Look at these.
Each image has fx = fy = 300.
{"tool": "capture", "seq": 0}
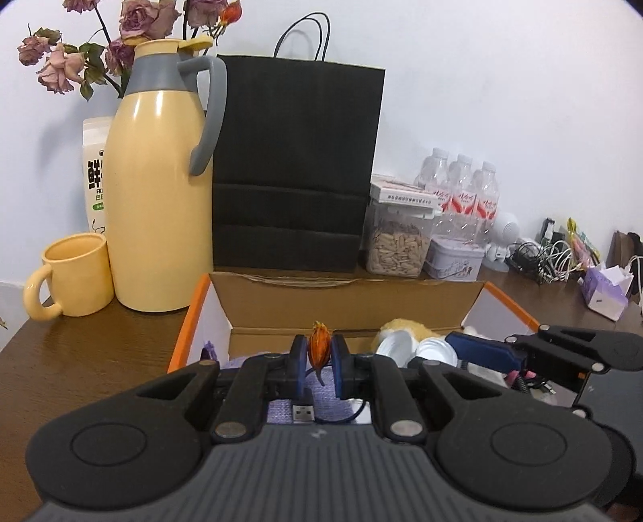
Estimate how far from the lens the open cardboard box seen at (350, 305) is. Approx. 32.1 cm.
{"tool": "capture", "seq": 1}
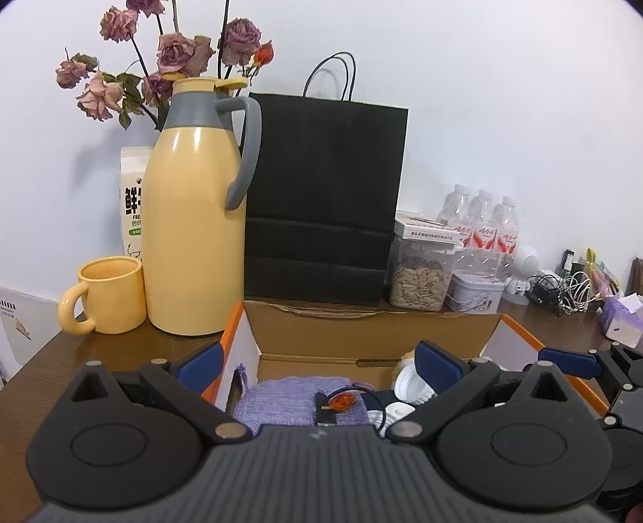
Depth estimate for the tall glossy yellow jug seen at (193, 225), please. Approx. 31.3 cm.
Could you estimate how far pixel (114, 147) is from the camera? Approx. 50.3 cm.
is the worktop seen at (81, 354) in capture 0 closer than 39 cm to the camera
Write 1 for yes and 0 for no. 1
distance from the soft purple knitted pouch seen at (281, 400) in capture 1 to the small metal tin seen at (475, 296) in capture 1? Approx. 42.5 cm.
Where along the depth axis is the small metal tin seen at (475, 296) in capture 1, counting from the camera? Approx. 49.5 cm.
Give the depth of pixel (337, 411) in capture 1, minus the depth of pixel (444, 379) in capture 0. 11.8 cm.
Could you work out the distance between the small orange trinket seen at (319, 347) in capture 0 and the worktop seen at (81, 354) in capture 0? Approx. 27.2 cm.
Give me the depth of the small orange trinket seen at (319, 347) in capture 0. Approx. 14.4 cm.
